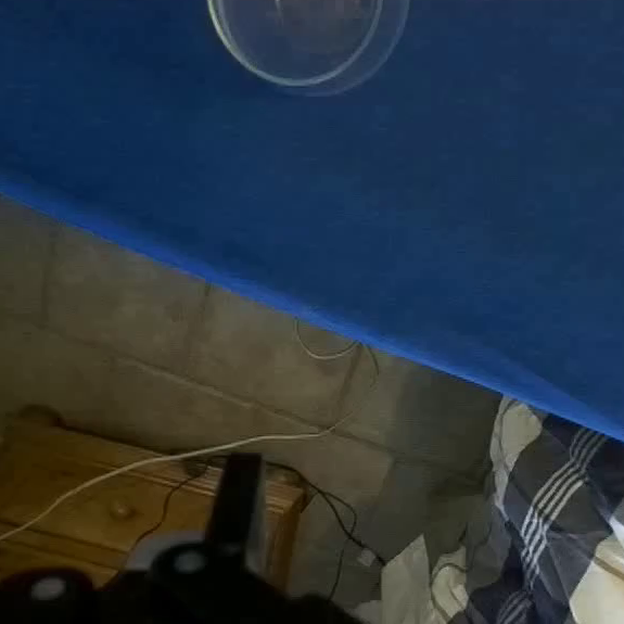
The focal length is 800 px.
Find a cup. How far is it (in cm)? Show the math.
Location: (305, 49)
Opposite edges: (220, 39), (399, 39)
Size in pixels = 399 - 220 = 179 px
Actual size: about 9.4 cm
Depth = focal length * actual size / size in pixels = 800 * 9.4 / 179 = 42.0 cm
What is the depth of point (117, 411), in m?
1.789
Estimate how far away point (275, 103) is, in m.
0.448
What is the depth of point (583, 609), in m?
0.936
